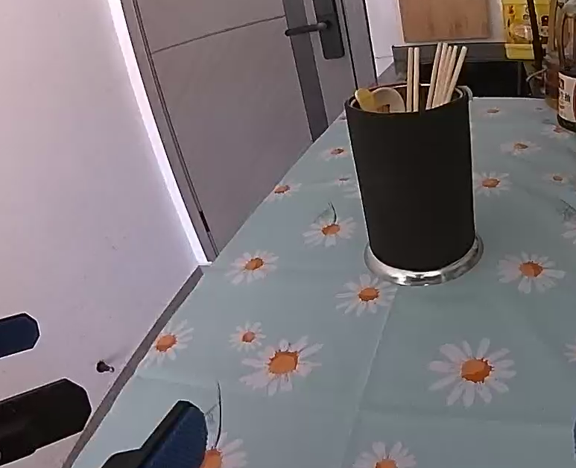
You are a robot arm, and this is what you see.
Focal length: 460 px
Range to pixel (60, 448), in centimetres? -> ~136.6 cm.
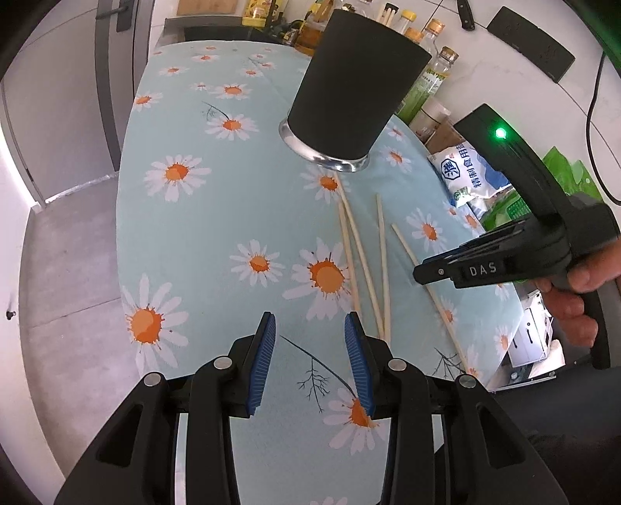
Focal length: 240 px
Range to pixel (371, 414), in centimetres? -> ~6.5 cm.
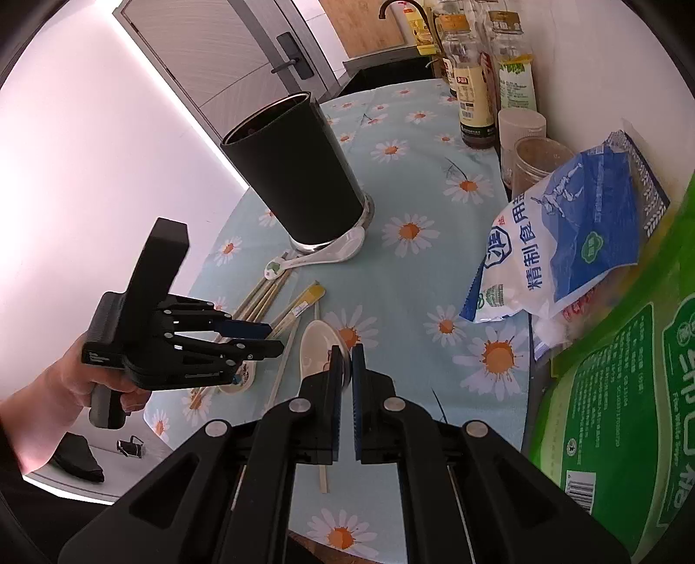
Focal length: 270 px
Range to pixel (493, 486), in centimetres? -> ~4.2 cm.
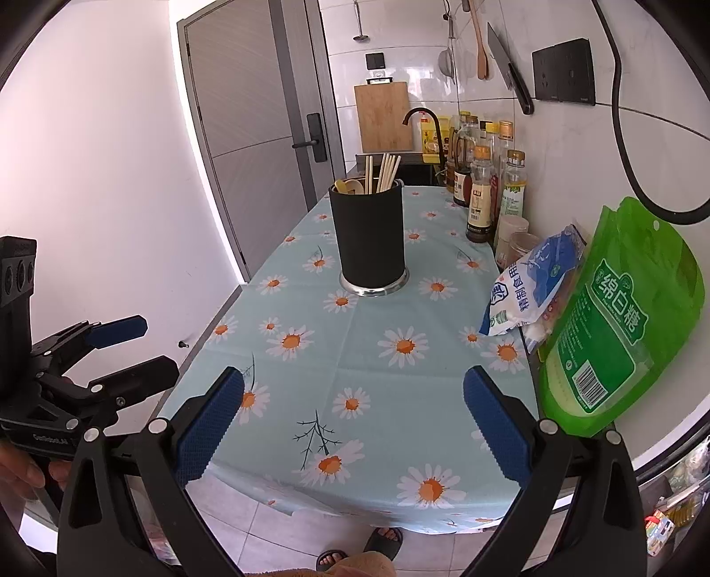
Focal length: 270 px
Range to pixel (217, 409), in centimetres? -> ~8.4 cm.
